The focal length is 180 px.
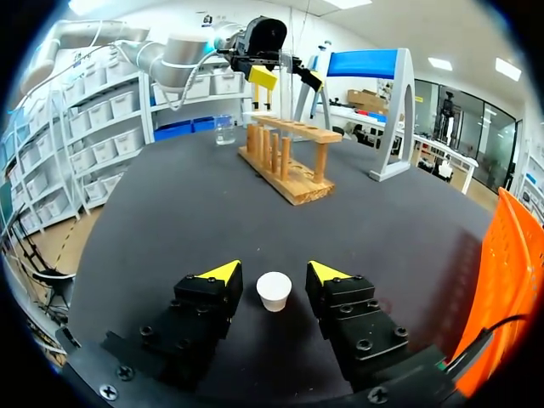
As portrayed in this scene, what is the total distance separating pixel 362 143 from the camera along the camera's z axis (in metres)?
3.009

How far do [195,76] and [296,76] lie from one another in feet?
8.618

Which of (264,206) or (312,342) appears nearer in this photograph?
(312,342)

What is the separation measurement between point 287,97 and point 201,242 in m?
0.237

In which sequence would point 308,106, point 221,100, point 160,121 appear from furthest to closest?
1. point 308,106
2. point 221,100
3. point 160,121

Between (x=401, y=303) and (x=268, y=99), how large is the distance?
226.6 cm

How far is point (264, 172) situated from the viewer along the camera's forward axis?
28.1 centimetres

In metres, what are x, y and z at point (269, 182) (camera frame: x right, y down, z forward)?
(-0.009, -0.024, 0.268)

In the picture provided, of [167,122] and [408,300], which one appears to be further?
[167,122]

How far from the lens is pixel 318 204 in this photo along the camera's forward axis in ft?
0.734

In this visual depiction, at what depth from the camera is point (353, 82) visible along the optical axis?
2.805m

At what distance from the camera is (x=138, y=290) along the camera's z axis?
10.7 centimetres

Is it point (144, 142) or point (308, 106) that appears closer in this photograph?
point (144, 142)

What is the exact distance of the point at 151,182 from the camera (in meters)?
0.281

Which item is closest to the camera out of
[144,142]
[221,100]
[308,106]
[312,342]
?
[312,342]

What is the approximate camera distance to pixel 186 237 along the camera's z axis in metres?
0.169

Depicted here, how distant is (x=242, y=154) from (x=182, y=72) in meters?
0.248

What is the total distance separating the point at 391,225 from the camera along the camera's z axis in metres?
0.182

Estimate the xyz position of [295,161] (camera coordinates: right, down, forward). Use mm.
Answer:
(34, -65, 310)

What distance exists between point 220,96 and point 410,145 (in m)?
1.783

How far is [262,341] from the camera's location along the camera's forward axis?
88mm

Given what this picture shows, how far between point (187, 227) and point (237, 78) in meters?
1.866

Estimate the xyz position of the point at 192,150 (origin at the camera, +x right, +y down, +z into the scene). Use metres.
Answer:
(-0.231, -0.135, 0.448)
